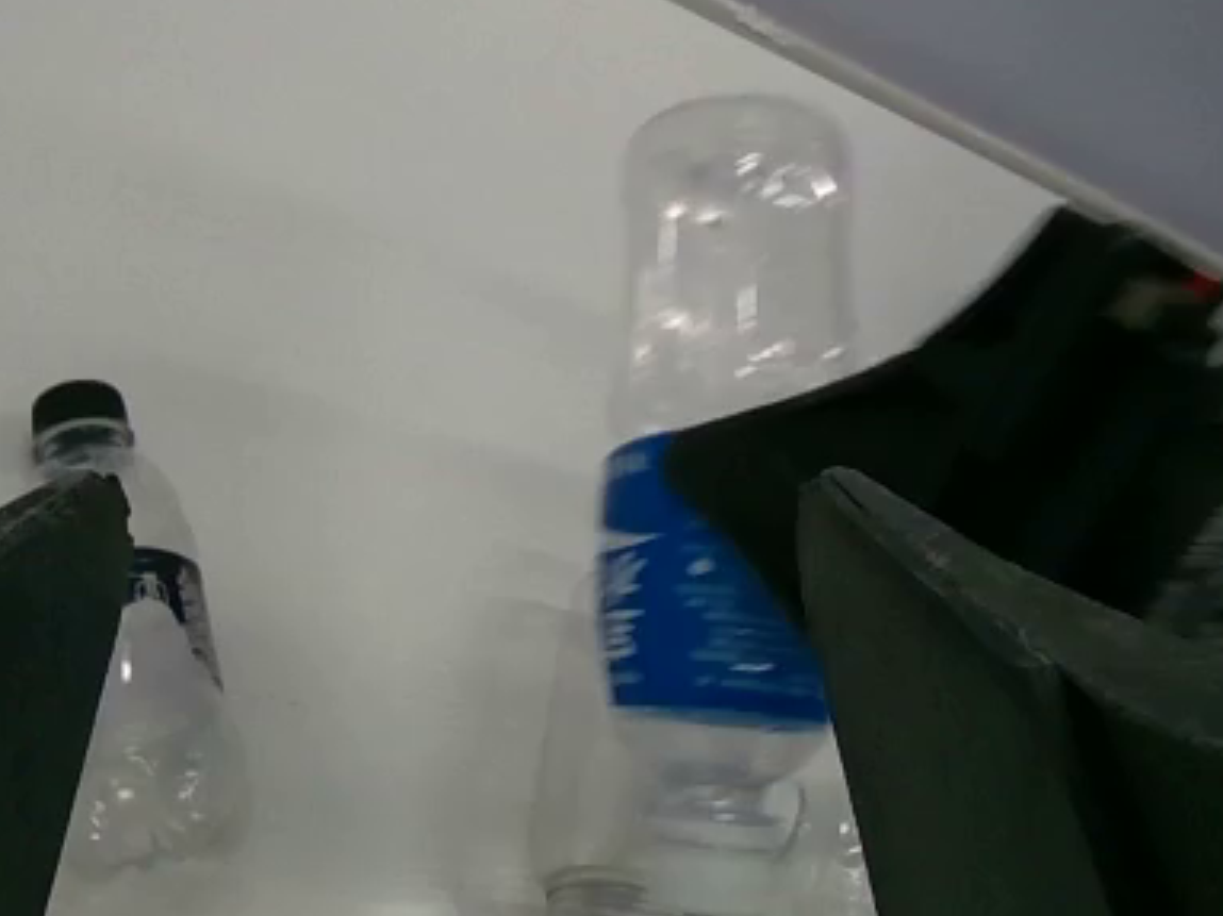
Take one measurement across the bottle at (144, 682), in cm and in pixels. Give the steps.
True size ~ 14.2 cm
Endpoints: (123, 400), (158, 861)
Size in the image = sqrt((158 - 123)**2 + (861 - 400)**2) = 462 px
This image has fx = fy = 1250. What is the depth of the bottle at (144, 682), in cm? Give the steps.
Depth = focal length * true size / size in the image = 1250 * 14.2 / 462 = 38.4 cm
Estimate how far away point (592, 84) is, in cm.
65.0
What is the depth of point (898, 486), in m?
0.26
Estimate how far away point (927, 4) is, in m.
0.78
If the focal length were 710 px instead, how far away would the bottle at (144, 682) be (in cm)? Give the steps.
Depth = focal length * true size / size in the image = 710 * 14.2 / 462 = 21.8 cm
